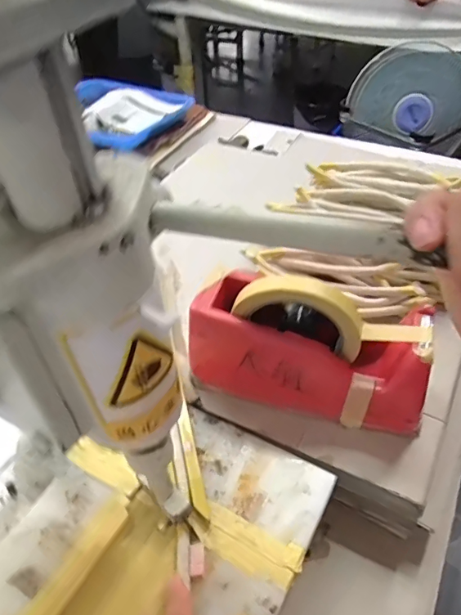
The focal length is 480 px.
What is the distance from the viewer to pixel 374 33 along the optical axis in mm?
1716

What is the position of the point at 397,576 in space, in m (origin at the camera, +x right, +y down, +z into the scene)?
(0.134, 0.215, 0.382)

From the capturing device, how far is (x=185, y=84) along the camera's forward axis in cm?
210.4

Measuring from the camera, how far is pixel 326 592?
14.96 inches

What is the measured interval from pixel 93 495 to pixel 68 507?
0.067 feet

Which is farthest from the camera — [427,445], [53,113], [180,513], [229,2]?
[229,2]

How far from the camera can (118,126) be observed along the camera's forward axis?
867 mm

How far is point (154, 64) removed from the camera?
2064 millimetres

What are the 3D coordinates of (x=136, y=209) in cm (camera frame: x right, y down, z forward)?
(-3.5, -3.6, 17.7)

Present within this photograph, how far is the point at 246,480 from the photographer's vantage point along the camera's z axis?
381 mm

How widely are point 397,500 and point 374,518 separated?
0.142ft

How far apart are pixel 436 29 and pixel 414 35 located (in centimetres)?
7.2

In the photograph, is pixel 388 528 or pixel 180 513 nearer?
pixel 180 513

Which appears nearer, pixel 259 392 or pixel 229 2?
pixel 259 392

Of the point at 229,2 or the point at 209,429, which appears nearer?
the point at 209,429

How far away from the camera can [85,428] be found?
9.11 inches

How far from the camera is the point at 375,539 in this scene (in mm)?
399

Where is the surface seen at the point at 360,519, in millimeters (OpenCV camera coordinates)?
(111, 181, 407)

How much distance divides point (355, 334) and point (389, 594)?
208 mm

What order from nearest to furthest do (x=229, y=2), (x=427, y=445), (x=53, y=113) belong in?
1. (x=53, y=113)
2. (x=427, y=445)
3. (x=229, y=2)

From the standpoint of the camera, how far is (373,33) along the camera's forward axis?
1717 mm

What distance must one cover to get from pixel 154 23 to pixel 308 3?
1.891 feet

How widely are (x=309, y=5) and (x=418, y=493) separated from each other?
186.0 cm
